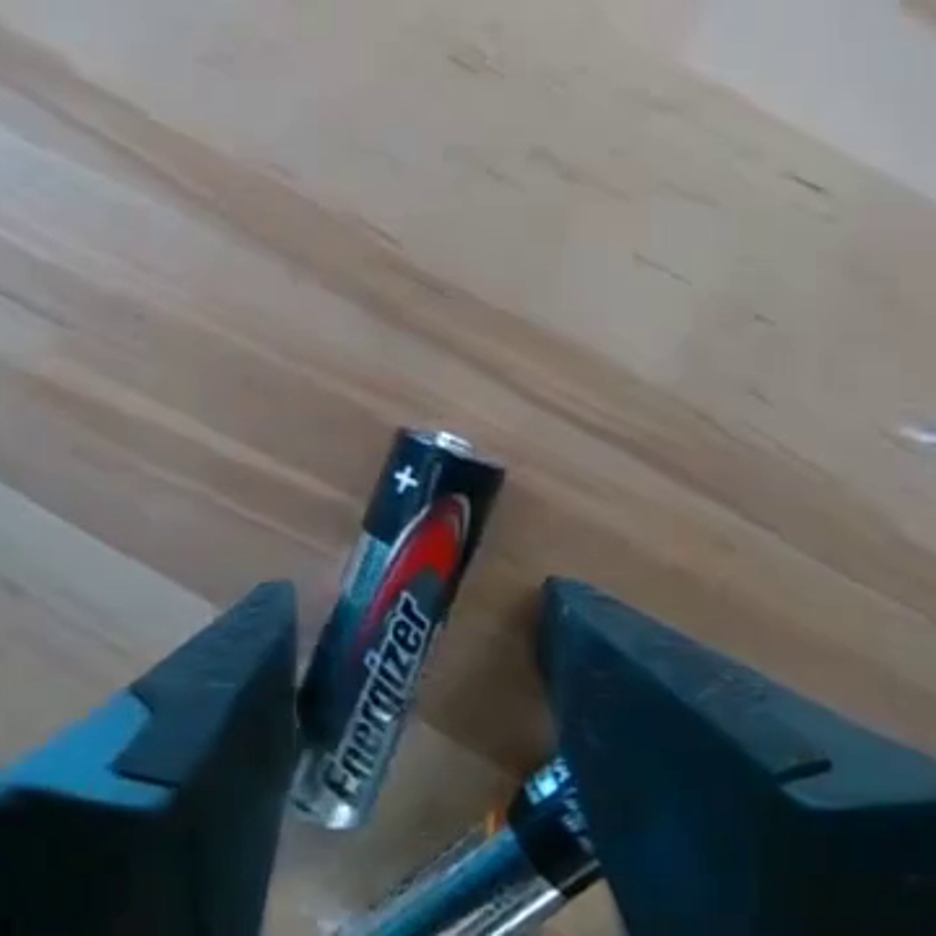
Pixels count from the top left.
Measured from the fingertips, the battery located at (386,633) is 0.01 meters away.
